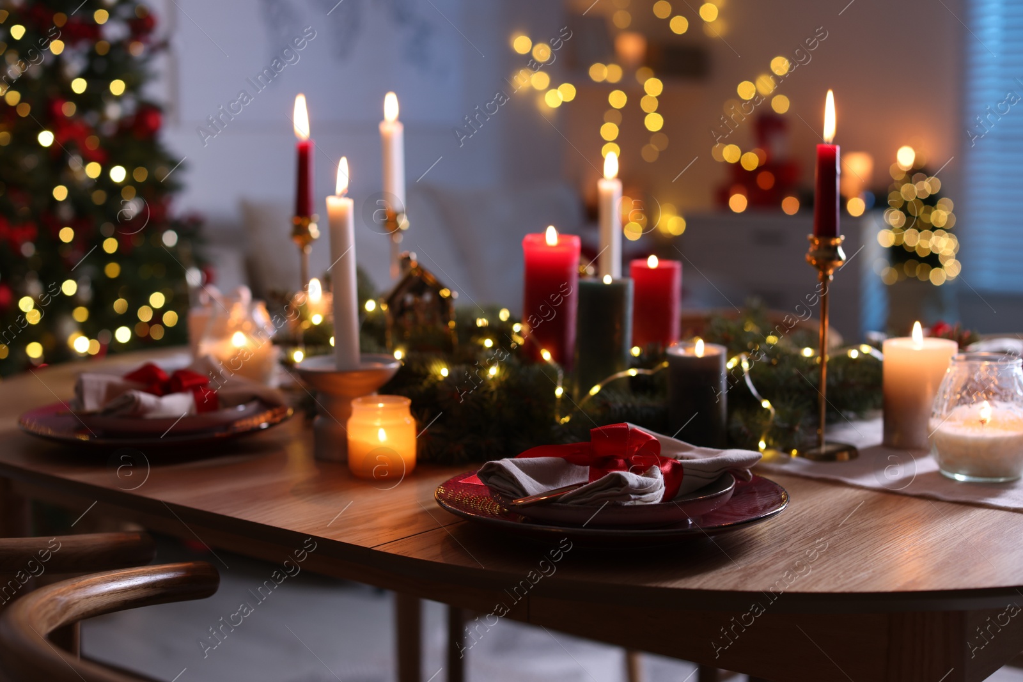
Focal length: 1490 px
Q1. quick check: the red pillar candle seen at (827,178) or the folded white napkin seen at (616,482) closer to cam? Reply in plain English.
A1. The folded white napkin is the nearer one.

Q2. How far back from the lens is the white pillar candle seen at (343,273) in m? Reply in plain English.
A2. The white pillar candle seen at (343,273) sits about 1.41 meters away.

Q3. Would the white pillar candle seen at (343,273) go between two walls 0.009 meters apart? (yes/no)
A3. no

